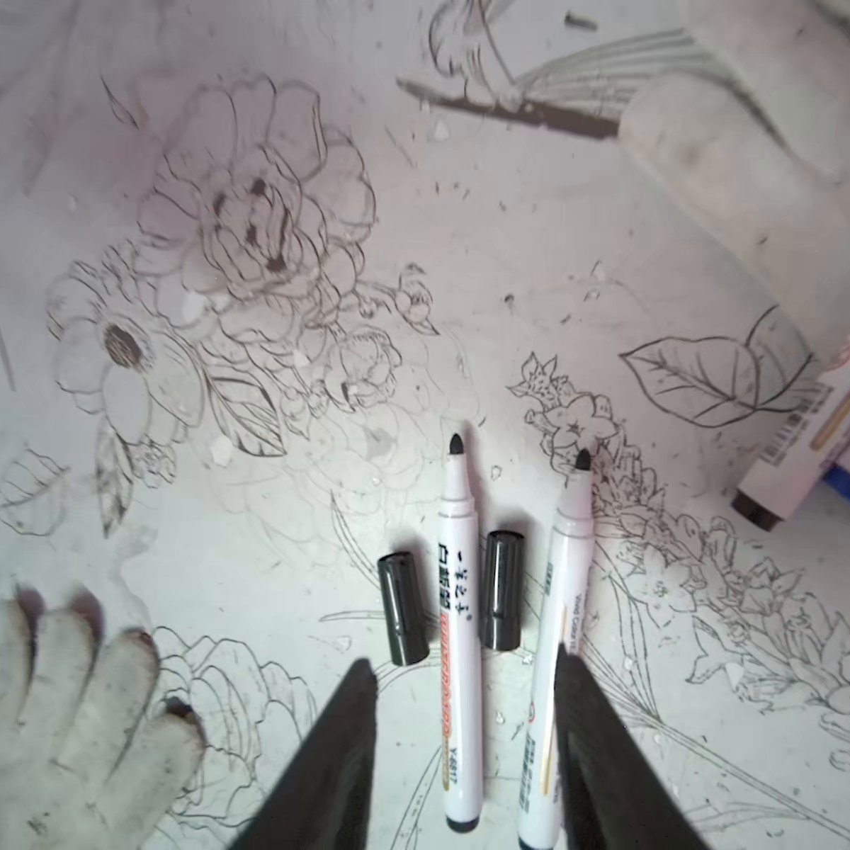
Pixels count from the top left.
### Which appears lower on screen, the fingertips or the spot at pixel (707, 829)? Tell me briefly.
In the image, the spot at pixel (707, 829) appears lower than the fingertips.

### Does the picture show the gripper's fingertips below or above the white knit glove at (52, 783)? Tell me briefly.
The gripper's fingertips appear above the white knit glove at (52, 783) in the picture.

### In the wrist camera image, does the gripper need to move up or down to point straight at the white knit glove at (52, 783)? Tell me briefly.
I'd say down.

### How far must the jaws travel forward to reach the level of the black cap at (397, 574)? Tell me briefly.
The black cap at (397, 574) is 6.2 centimeters ahead.

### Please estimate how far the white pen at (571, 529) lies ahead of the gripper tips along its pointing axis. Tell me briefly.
Estimated 5.4 centimeters.

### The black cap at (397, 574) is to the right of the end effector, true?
no

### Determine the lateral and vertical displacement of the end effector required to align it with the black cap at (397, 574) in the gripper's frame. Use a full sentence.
It's 2.4 centimeters to the left and 3.1 centimeters down in the gripper's frame.

